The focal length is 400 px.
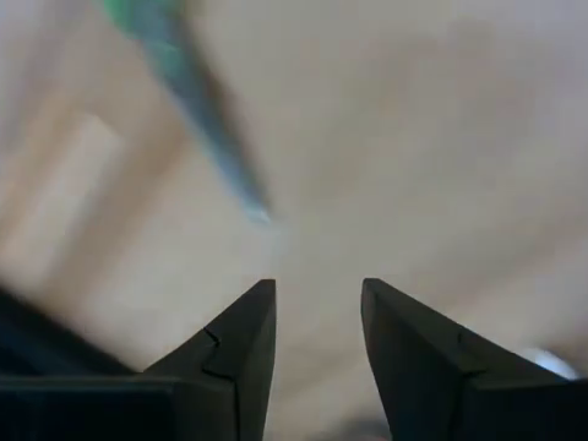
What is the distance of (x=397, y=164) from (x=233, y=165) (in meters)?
0.07

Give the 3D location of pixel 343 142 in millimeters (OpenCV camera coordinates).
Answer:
(20, -32, 165)

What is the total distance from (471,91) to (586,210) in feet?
0.23

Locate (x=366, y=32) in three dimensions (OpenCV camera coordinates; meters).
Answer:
(0.026, -0.067, 0.142)

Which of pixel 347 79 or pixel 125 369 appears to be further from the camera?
pixel 125 369

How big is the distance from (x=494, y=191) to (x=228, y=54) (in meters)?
0.12

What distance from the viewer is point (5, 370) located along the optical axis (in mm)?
265

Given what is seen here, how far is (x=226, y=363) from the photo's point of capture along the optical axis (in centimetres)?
6.1

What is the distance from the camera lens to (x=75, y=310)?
0.25 meters

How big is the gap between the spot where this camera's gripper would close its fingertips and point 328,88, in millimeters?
84

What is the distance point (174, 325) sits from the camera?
241 millimetres

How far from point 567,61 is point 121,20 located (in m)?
0.16

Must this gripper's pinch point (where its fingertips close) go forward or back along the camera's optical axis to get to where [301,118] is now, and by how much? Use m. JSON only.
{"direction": "forward", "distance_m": 0.052}

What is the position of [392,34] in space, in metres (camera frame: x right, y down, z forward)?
(0.035, -0.066, 0.141)

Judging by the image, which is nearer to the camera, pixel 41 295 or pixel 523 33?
pixel 523 33

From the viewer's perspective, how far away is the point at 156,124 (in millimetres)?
173

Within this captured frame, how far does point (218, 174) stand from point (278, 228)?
3.8cm

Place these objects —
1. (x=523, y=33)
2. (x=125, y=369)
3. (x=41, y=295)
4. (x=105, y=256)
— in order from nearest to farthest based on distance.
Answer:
(x=523, y=33) → (x=105, y=256) → (x=41, y=295) → (x=125, y=369)

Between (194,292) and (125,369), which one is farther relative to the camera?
(125,369)

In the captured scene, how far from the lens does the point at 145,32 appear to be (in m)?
0.15

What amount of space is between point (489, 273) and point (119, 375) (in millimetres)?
240

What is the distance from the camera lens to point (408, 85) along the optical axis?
0.490 ft

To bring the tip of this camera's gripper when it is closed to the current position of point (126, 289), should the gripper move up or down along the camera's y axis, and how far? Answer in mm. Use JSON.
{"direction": "down", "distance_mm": 21}

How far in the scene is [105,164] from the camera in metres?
0.19

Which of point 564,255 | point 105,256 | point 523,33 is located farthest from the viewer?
point 105,256

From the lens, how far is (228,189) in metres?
0.18

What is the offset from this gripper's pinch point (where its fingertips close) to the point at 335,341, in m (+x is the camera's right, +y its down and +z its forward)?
(0.016, 0.049, 0.117)
